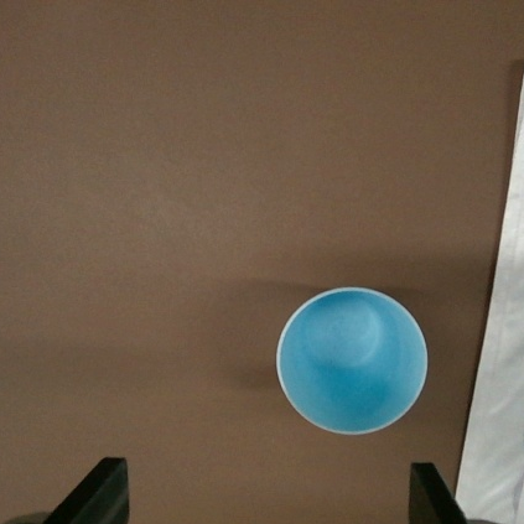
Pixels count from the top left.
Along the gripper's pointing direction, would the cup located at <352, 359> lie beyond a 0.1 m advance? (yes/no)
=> Yes.
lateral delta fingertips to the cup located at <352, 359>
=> Estimate: 1.8 in to the right.
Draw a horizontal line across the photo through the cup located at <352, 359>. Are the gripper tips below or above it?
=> The gripper tips appear below the cup located at <352, 359> in the photo.
